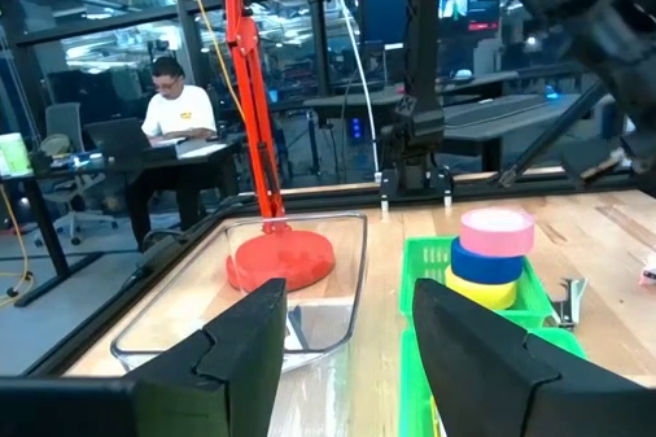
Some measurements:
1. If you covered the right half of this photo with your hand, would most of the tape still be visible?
No
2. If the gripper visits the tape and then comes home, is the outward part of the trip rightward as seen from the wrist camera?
Yes
